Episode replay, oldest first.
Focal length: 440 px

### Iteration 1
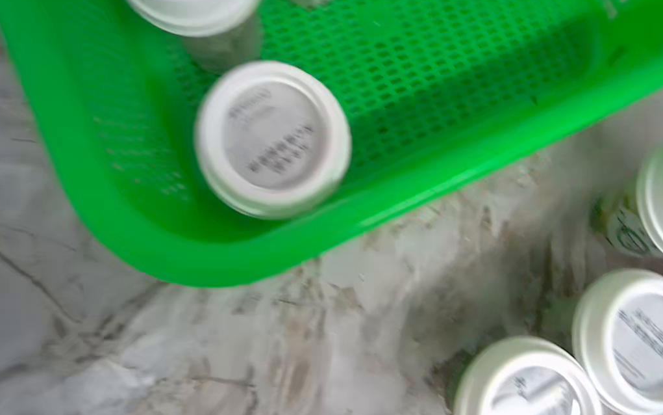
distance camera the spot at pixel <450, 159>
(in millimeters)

195 millimeters

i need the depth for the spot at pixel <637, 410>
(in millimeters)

198 millimeters

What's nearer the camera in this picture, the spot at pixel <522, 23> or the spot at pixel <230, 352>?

the spot at pixel <230, 352>


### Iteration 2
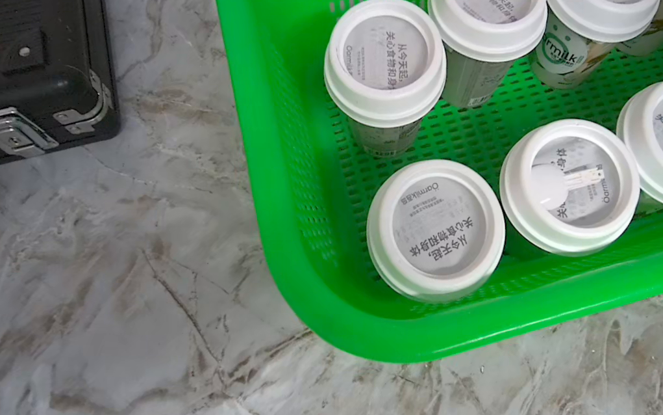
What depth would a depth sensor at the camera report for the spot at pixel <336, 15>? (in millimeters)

320 millimeters

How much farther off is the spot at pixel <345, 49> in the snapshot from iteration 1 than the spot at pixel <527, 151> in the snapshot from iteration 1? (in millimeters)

110 millimeters

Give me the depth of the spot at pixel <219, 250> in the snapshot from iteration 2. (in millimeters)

305 millimeters

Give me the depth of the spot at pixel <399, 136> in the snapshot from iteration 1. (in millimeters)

293 millimeters

